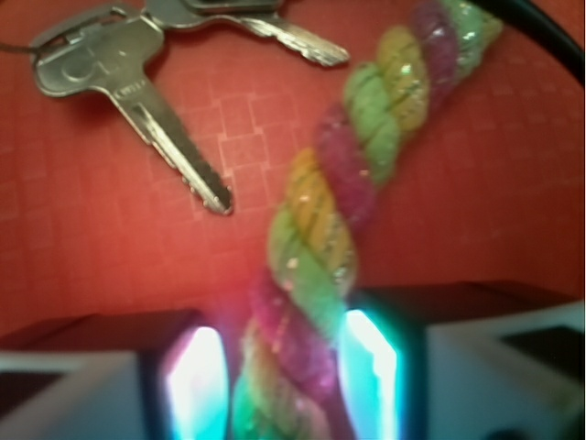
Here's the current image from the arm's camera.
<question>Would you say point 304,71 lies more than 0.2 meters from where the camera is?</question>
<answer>No.</answer>
